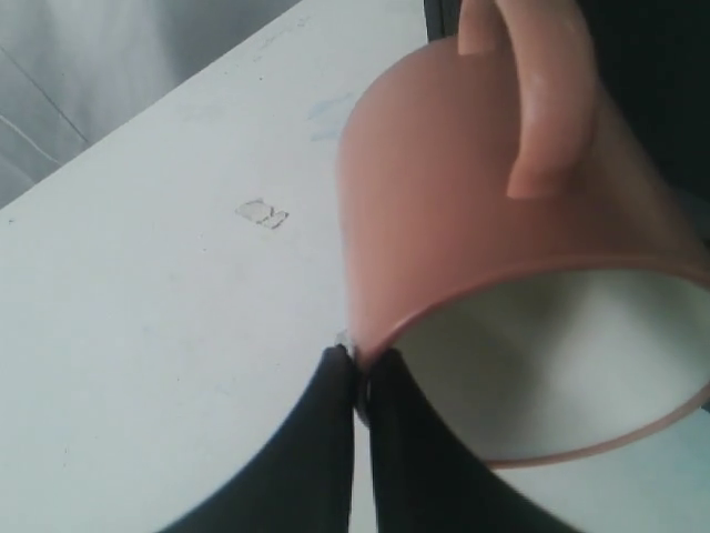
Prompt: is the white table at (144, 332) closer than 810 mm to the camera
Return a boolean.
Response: true

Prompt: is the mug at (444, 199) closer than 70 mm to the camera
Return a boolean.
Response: false

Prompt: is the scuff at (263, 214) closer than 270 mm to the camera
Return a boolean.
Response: false

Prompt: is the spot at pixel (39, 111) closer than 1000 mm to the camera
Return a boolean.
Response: true

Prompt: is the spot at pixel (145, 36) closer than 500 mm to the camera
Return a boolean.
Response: false

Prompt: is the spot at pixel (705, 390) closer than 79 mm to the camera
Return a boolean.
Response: false

